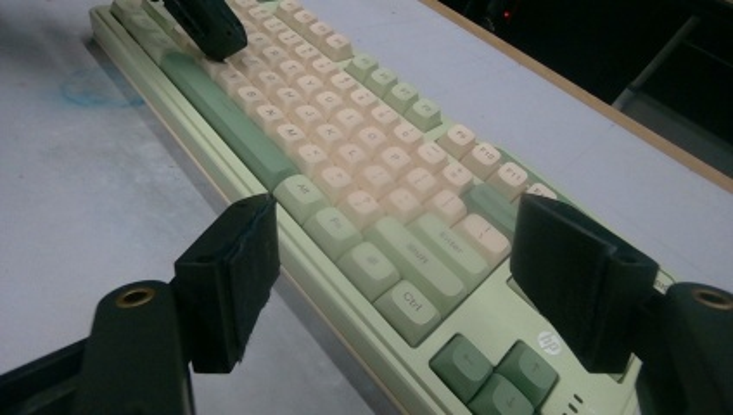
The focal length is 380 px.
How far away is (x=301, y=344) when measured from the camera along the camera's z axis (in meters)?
0.155

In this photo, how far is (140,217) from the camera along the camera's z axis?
6.92 inches

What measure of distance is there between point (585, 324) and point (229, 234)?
75mm

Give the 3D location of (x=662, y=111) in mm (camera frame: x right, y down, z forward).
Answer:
(1067, -344, 1337)

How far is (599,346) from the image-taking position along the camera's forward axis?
0.242ft

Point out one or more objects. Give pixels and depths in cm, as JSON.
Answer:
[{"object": "desk", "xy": [95, 189], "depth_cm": 17.9}, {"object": "arrow keys", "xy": [503, 369], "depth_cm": 14.3}]

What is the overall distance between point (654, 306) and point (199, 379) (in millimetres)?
141

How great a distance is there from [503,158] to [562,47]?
64.86 inches

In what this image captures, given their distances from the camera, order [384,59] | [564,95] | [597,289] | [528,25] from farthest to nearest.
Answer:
[528,25] → [564,95] → [384,59] → [597,289]

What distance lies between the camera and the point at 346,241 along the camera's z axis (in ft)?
0.528

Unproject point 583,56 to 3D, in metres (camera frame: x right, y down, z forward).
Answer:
(0.878, -0.609, 1.503)

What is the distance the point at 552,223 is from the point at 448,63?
1.094 feet

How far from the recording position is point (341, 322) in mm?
153

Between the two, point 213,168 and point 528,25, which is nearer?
point 213,168

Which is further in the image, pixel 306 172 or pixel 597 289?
pixel 306 172

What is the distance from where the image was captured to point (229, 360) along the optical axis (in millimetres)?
70

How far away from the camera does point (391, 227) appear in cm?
17.1

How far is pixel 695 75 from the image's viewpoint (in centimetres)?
124.3
